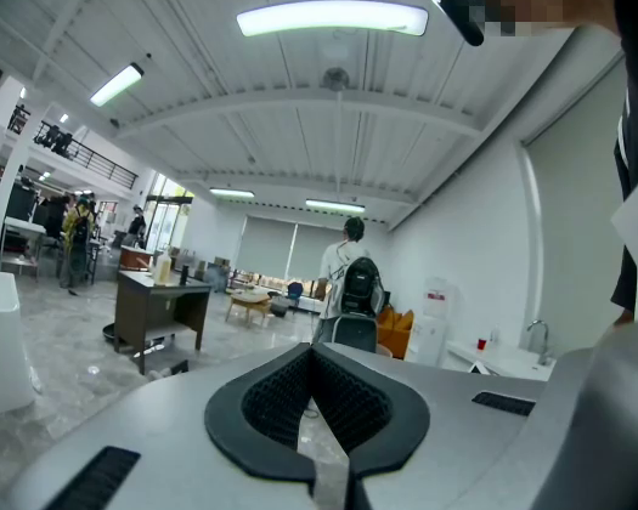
I'm trying to figure out if the spot at pixel 336,220 or the spot at pixel 316,85 is closer to the camera. Which?
The spot at pixel 316,85.
Please report the distance between the lens and the spot at pixel 283,290. Use m.
4.51 m.
For the log: distance between the spot at pixel 406,221 and the spot at pixel 146,158, in m?
5.87 m.
Compute the depth of the spot at pixel 264,210 in camera coordinates. Use m.
4.63 m.
Next: the spot at pixel 377,182 or the spot at pixel 406,221, which is closer to the camera?
The spot at pixel 377,182.
Work out how far the spot at pixel 146,158 is from the camera's viewpoint. Use m.
2.70 m.
Any idea how far the spot at pixel 283,290 is from the spot at pixel 264,210, in m?
2.15 m.
